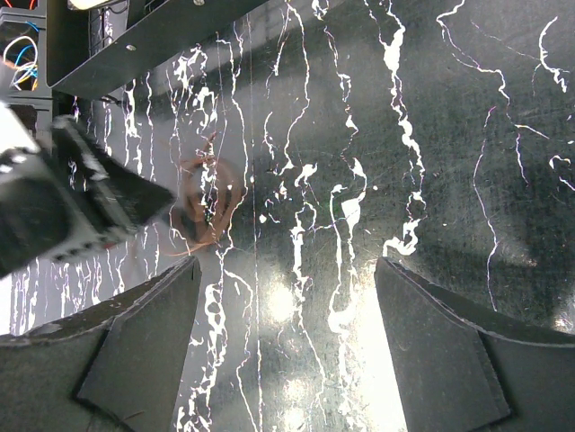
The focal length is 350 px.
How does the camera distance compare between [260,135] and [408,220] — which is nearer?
[408,220]

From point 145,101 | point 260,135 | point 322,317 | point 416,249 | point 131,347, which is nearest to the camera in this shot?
point 131,347

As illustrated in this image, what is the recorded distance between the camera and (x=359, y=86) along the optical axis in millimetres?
246

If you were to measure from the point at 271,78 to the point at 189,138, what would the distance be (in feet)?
0.365

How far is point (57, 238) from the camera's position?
23.6cm

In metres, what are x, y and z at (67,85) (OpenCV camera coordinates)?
(-0.250, -0.150, 0.389)

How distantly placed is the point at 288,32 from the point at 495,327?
0.279 m

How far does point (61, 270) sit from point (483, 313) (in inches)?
22.61

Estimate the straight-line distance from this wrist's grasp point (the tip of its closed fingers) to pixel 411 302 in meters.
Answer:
0.058

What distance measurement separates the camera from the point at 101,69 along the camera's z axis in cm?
35.8

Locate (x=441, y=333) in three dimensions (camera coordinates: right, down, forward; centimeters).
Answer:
(3.6, 2.7, 8.4)

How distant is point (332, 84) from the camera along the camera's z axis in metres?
0.259

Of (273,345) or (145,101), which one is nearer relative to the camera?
(273,345)

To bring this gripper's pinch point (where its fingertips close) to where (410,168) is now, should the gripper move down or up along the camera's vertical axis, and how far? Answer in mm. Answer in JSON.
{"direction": "up", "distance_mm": 52}

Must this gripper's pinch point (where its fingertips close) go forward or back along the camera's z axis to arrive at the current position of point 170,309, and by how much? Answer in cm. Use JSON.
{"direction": "back", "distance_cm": 3.8}

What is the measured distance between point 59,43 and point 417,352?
1.669ft

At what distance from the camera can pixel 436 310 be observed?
8.8 cm

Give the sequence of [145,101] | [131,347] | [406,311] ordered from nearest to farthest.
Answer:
[131,347]
[406,311]
[145,101]

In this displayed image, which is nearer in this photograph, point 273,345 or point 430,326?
point 430,326

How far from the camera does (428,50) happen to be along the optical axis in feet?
0.720

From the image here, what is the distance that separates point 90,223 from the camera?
247 mm

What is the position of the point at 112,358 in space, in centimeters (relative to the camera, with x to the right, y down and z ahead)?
(-3.9, 3.0, 7.6)

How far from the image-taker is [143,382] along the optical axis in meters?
0.091

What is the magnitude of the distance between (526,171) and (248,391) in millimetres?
255

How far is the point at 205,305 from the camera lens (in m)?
0.325

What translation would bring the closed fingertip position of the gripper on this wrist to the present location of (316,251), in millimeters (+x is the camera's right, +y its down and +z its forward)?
(21, 4, 109)

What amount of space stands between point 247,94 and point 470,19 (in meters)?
0.178
